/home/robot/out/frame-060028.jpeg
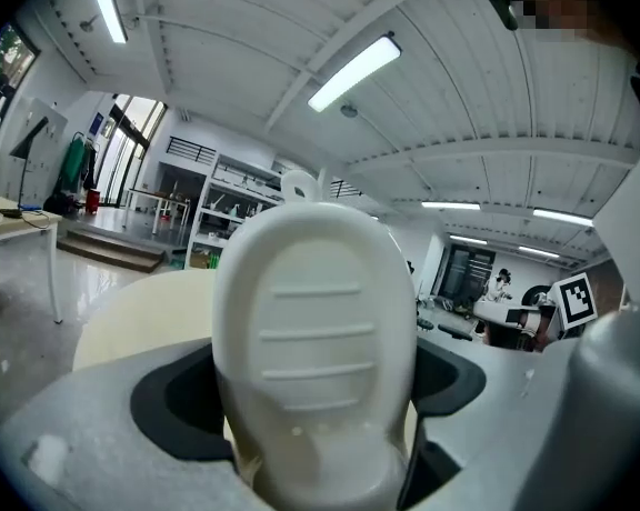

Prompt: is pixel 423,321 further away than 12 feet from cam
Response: nope

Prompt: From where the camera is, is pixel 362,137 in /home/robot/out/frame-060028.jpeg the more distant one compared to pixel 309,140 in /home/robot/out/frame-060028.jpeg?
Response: nope

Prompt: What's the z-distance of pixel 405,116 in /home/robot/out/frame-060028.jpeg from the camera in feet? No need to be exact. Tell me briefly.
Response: It's roughly 5 feet from the lens.

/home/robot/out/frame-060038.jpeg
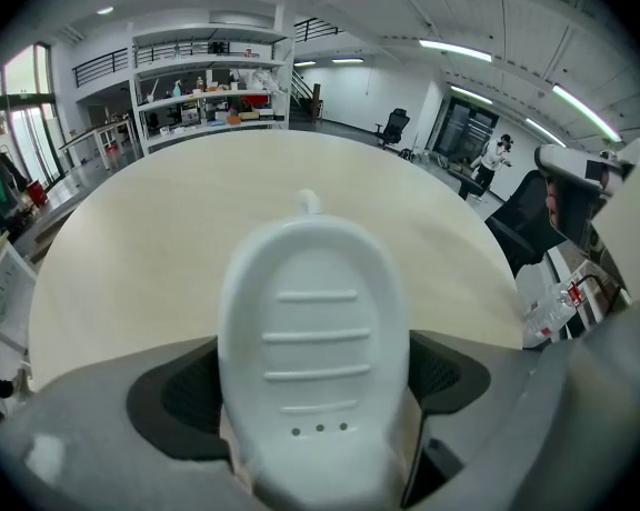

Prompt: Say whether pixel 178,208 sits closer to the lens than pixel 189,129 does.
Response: yep

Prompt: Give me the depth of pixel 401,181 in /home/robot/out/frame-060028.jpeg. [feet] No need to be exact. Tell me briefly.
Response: About 11 feet.

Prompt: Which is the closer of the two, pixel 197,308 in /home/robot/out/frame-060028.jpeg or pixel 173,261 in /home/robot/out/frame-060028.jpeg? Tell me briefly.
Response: Pixel 197,308 in /home/robot/out/frame-060028.jpeg is closest.

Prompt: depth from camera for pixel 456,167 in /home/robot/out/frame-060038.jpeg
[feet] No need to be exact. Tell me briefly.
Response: The depth is 14 feet.

